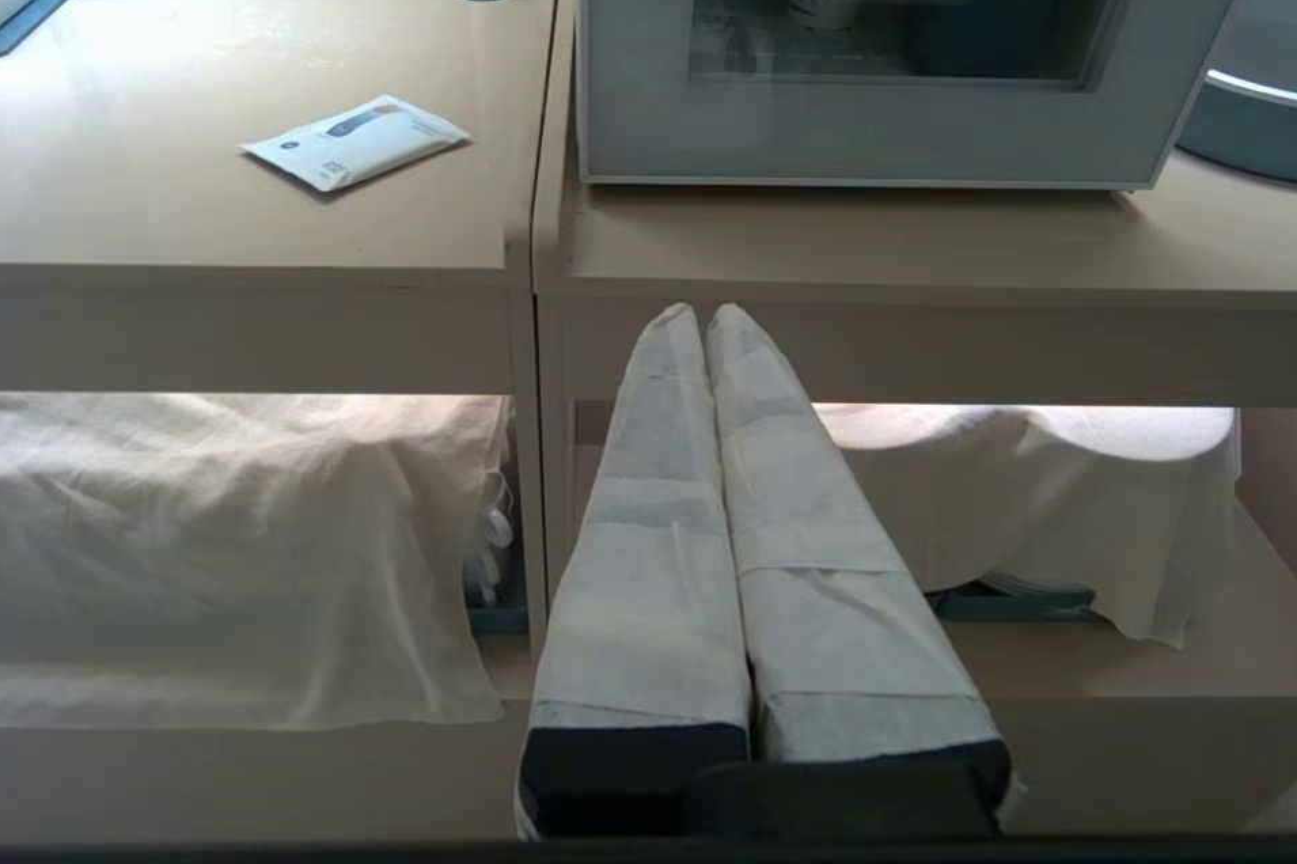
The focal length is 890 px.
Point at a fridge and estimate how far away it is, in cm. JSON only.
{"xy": [626, 49], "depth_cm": 50.9}
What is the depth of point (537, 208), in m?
0.512
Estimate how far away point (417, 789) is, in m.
0.970
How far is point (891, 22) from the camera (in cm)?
51.1
